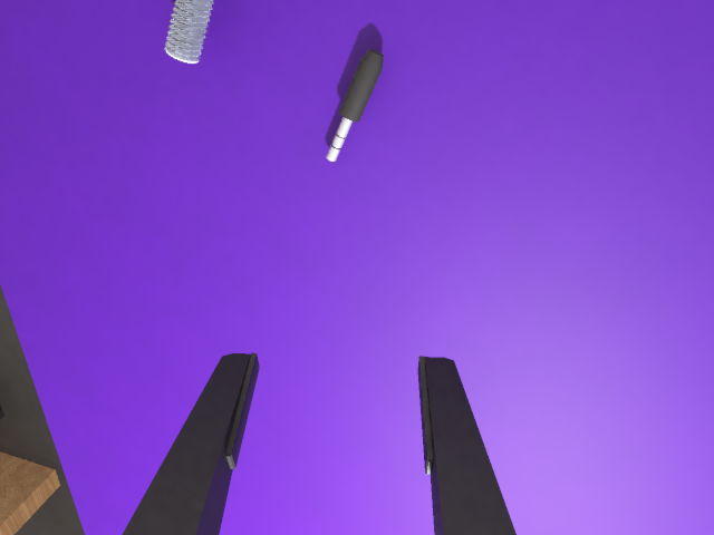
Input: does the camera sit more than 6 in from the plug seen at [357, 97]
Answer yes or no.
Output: yes
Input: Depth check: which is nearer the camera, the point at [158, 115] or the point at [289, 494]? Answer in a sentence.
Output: Of the point at [158, 115] and the point at [289, 494], nearest the camera position is the point at [158, 115].
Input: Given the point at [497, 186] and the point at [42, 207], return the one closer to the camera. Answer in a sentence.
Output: Between the point at [497, 186] and the point at [42, 207], the one more in the foreground is the point at [497, 186].
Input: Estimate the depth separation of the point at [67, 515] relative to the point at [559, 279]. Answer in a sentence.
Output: Taking the point at [559, 279] as the reference, the point at [67, 515] is farther away by 68.0 in.
